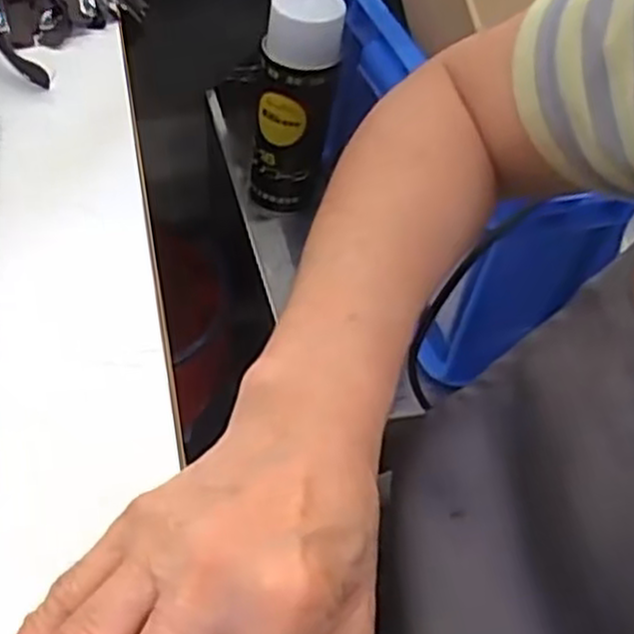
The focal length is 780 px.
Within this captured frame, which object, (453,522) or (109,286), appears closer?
(453,522)

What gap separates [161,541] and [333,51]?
0.509 meters

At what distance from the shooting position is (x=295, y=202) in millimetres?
727

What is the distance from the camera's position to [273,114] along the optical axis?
0.666 m

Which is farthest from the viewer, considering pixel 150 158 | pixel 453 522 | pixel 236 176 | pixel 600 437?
pixel 150 158

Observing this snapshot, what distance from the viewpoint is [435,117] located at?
0.341 meters

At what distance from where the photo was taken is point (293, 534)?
0.673 feet

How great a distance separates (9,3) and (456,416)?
0.347 meters

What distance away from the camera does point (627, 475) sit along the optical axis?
21.6 centimetres

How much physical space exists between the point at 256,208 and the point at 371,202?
1.430ft

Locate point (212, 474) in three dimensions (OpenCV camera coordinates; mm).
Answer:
(-32, 47, 229)

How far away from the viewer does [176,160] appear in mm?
1141

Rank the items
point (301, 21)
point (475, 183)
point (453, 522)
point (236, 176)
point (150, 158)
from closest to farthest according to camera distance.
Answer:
1. point (453, 522)
2. point (475, 183)
3. point (301, 21)
4. point (236, 176)
5. point (150, 158)

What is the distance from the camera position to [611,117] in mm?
296

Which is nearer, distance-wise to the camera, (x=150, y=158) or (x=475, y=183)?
(x=475, y=183)

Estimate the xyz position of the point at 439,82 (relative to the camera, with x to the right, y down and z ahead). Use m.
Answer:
(0.053, -0.104, 0.352)

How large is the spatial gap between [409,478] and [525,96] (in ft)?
0.519

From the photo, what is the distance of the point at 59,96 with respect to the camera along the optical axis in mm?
404

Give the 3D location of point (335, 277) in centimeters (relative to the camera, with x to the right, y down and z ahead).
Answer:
(0.6, -1.5, 29.0)

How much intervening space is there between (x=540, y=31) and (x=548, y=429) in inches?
6.35

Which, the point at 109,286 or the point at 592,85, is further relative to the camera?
the point at 109,286

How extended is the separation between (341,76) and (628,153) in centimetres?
39.2

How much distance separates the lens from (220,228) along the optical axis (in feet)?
3.514
